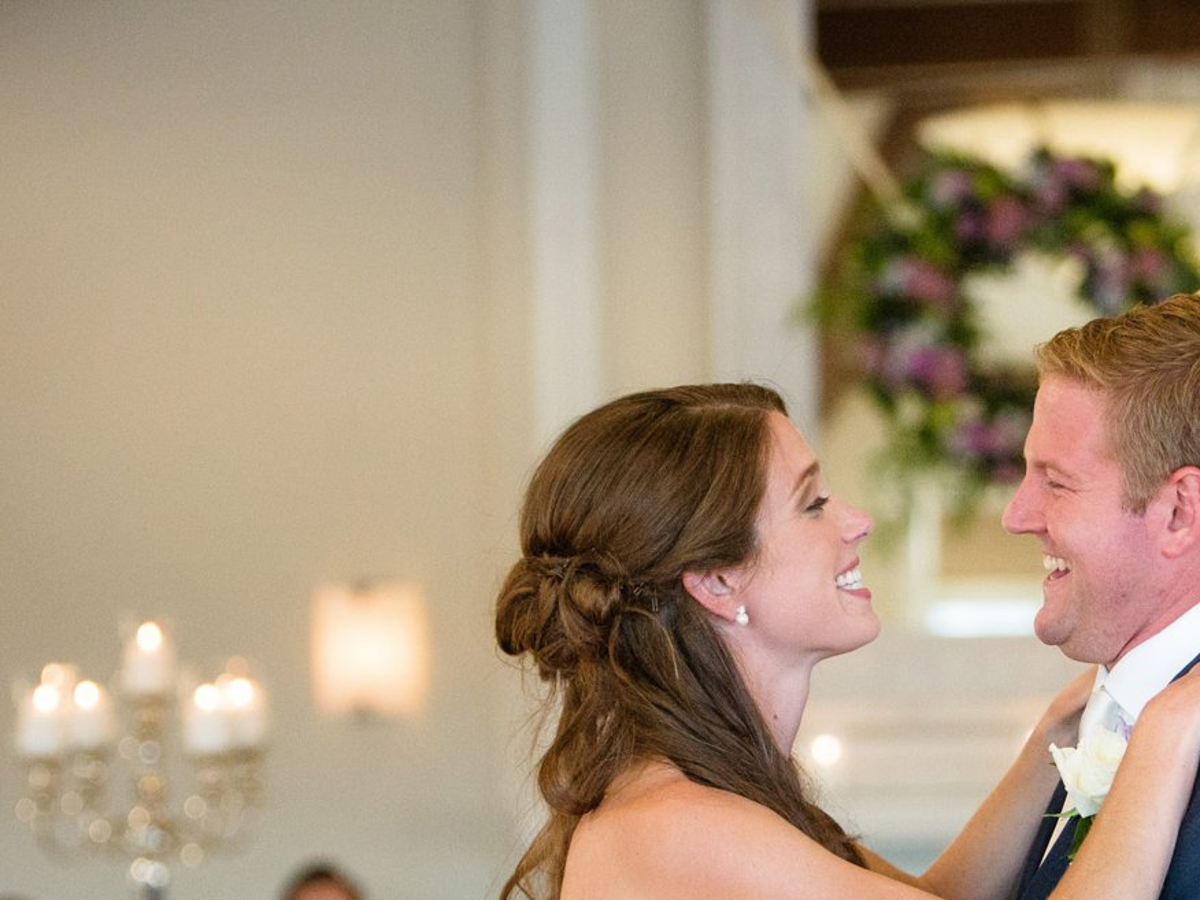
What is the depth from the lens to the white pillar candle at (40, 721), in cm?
522.3
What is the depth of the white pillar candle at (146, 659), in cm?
500.4
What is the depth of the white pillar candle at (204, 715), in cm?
514.8
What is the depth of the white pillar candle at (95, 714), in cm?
521.5
